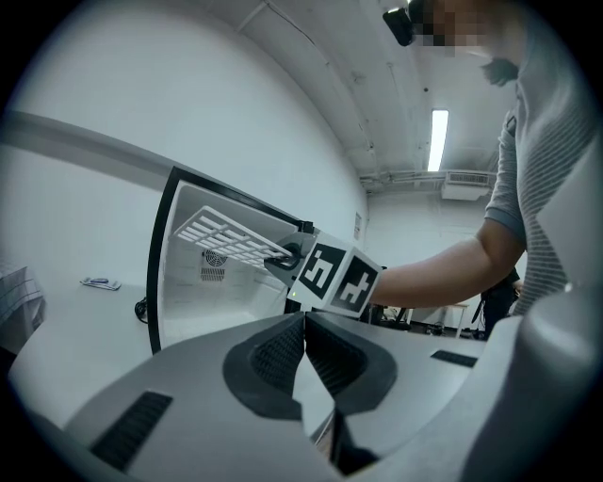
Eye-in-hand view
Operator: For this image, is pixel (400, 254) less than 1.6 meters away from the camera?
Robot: No.
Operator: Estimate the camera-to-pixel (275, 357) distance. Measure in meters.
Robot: 0.07
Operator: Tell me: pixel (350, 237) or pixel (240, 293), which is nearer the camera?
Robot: pixel (240, 293)
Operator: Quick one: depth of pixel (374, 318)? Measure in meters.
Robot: 1.37
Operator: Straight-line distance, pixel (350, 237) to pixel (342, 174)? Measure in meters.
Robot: 1.25
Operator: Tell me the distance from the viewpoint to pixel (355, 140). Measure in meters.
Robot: 2.19
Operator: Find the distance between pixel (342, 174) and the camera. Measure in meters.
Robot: 2.37
